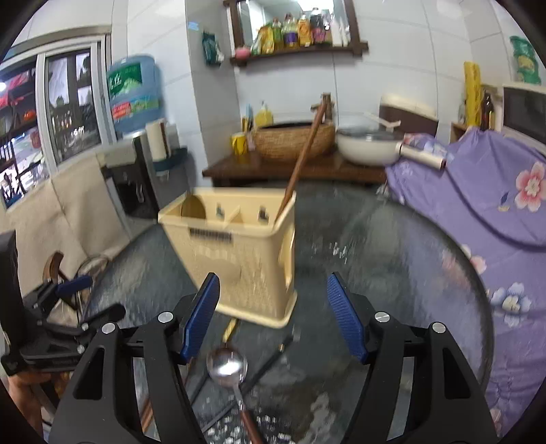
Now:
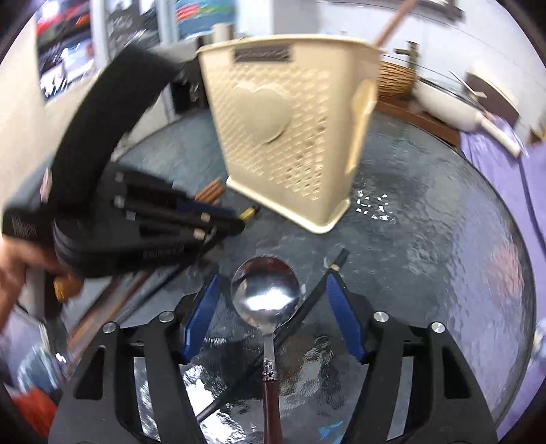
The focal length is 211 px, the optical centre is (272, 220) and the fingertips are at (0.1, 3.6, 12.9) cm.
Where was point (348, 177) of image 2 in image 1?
[290, 285]
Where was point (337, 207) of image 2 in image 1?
[288, 304]
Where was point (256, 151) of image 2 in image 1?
[222, 288]
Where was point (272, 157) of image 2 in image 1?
[235, 293]
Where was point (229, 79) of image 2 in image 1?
[191, 247]
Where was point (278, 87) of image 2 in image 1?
[228, 257]
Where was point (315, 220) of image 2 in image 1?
[276, 319]
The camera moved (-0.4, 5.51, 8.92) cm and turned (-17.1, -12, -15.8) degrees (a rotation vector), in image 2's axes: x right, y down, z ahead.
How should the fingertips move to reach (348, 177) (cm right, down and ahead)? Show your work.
Match in image 1: (290, 285)
Lens distortion: too large to triangulate
Depth by eye ≈ 17.0 cm
Right of the camera ≈ 6.6 cm
Down from the camera ≈ -3.7 cm
From the fingertips = (right, down, depth) − fingertips = (6.6, -3.7, 17.0) − (0.1, 3.6, 12.9) = (6.5, -7.3, 4.1) cm
Would closing now pinch that exact spot? no
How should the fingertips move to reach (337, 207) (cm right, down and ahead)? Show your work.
Match in image 1: (288, 304)
Lens distortion: too large to triangulate
Depth by eye ≈ 18.8 cm
Right of the camera ≈ 6.0 cm
Down from the camera ≈ -1.2 cm
From the fingertips = (right, down, depth) − fingertips = (6.0, -1.2, 18.8) − (0.1, 3.6, 12.9) = (5.9, -4.8, 5.9) cm
Would closing now pinch that exact spot? no
